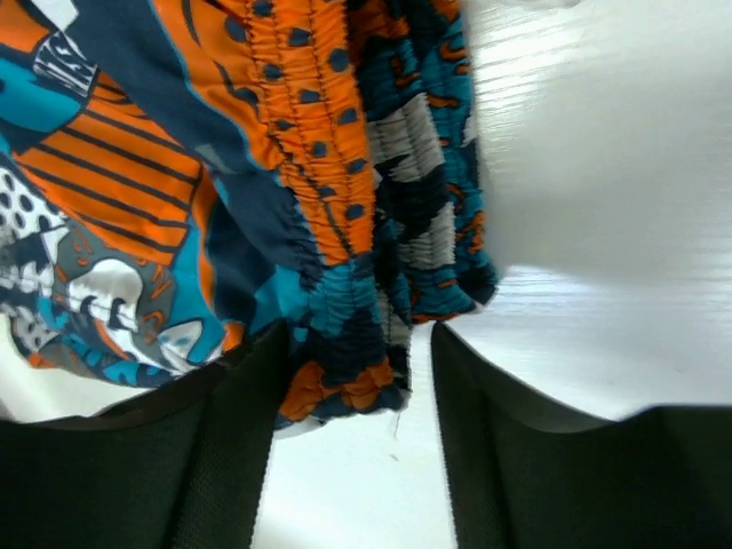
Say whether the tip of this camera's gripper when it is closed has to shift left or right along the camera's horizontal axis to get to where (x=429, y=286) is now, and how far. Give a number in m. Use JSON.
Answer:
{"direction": "right", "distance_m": 0.023}

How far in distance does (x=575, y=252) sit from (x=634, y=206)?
2.2cm

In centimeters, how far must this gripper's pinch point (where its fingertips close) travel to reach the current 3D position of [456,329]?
5.2

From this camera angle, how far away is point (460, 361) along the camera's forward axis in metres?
0.104

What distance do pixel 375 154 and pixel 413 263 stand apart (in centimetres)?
3.6

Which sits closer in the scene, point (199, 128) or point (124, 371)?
point (199, 128)

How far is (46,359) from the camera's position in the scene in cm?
36.7

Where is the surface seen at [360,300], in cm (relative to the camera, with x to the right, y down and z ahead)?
(-0.4, 0.8, 12.2)

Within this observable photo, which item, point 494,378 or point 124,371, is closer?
point 494,378

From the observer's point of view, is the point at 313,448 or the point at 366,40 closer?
the point at 366,40

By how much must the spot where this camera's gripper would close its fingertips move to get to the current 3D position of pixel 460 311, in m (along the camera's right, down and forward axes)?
(0.034, -0.006, 0.002)

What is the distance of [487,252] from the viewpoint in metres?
0.160

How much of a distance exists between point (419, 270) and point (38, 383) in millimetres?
554

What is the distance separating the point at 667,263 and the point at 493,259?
53 millimetres

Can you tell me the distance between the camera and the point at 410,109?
125 mm

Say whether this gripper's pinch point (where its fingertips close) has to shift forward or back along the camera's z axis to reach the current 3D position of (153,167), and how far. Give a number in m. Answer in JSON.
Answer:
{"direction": "forward", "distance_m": 0.046}

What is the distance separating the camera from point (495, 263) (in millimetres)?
161

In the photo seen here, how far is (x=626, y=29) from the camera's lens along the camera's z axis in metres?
0.113

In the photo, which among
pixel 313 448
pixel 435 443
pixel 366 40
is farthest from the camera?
pixel 313 448

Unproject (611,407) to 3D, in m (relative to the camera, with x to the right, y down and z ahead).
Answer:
(0.087, 0.051, 0.165)

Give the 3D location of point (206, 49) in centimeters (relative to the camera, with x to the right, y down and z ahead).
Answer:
(-4.2, -5.4, 10.9)

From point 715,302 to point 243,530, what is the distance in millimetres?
140

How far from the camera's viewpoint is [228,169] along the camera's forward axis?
136 mm

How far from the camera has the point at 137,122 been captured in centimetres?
18.5

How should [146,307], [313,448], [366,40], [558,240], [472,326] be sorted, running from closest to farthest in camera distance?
[366,40] → [558,240] → [472,326] → [146,307] → [313,448]

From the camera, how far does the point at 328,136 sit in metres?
0.106

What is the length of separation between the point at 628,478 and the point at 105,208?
0.752ft
